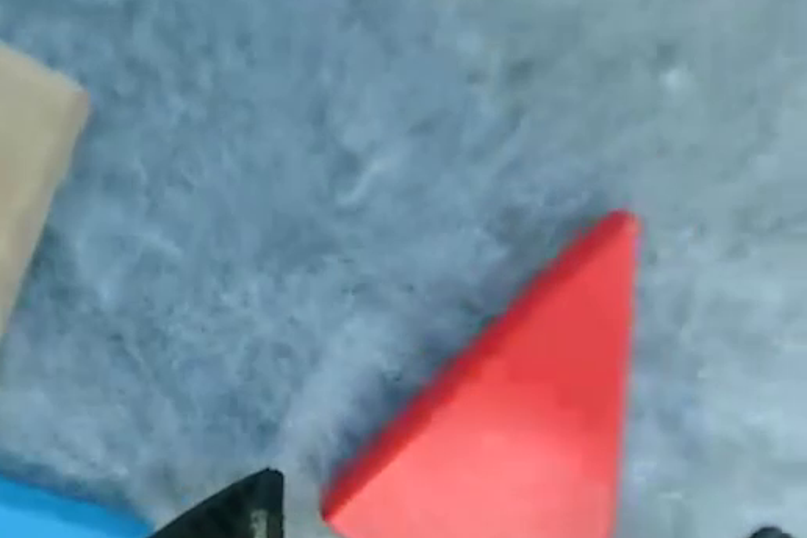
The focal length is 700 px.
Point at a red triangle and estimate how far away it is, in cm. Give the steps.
Location: (482, 498)
Endpoints: (375, 441), (617, 462)
Apparent size = sqrt((617 - 375)**2 + (462 - 441)**2) = 243 px
Real size ~ 3.8 cm
Depth = focal length * real size / apparent size = 700 * 3.8 / 243 = 10.9 cm
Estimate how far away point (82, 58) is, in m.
0.100
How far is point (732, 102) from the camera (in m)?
0.100
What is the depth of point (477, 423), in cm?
11.0
